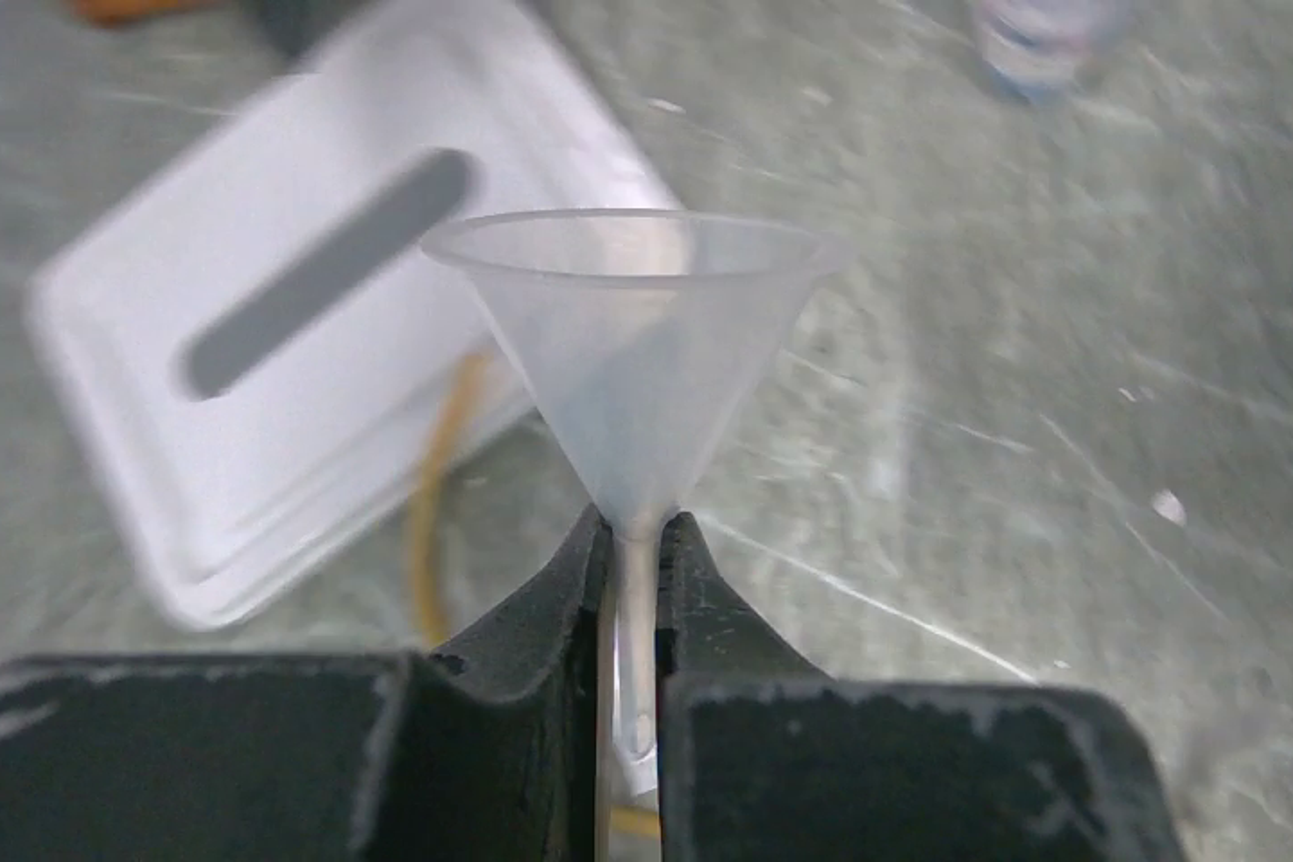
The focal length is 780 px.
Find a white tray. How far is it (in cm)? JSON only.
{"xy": [254, 431], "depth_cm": 34.8}
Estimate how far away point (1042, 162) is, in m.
0.31
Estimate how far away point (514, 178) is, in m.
0.34
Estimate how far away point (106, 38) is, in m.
0.42
